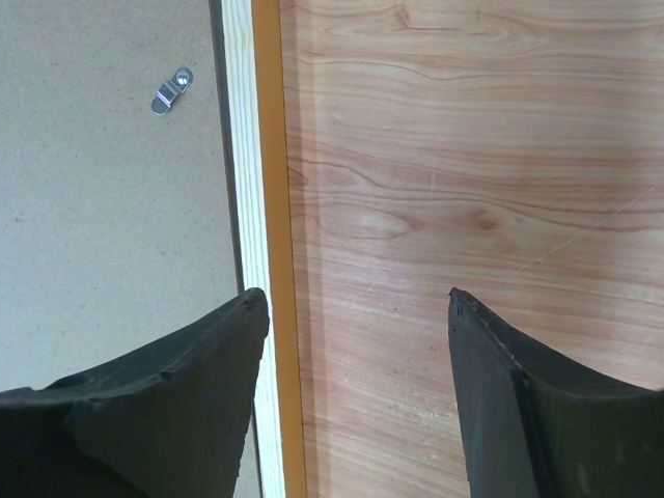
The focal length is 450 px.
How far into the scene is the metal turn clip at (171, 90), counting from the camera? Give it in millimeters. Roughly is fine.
approximately 216 millimetres
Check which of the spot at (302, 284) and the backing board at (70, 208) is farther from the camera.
the backing board at (70, 208)
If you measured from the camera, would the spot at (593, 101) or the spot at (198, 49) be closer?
the spot at (593, 101)
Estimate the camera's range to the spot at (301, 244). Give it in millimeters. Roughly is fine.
approximately 211 millimetres
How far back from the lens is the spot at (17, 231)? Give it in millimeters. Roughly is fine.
approximately 314 millimetres
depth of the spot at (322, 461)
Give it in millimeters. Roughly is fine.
approximately 235 millimetres
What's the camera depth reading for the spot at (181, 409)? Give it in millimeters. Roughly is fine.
approximately 87 millimetres
